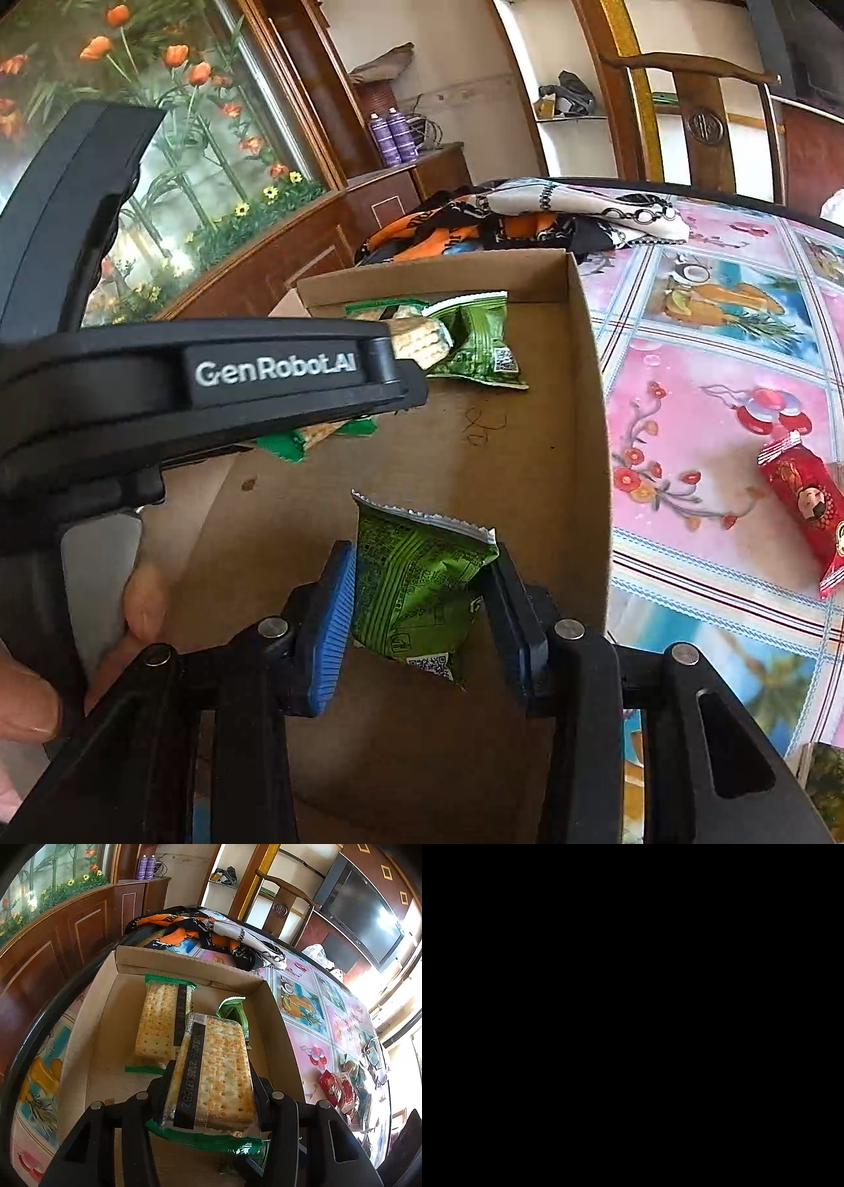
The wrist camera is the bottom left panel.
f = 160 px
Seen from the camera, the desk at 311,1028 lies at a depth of 10 in.
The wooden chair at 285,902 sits 28 in from the camera.
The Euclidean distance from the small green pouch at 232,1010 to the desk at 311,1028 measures 7 in.
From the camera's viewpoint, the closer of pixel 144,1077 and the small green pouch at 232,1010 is pixel 144,1077.
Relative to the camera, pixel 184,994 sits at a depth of 7 in.
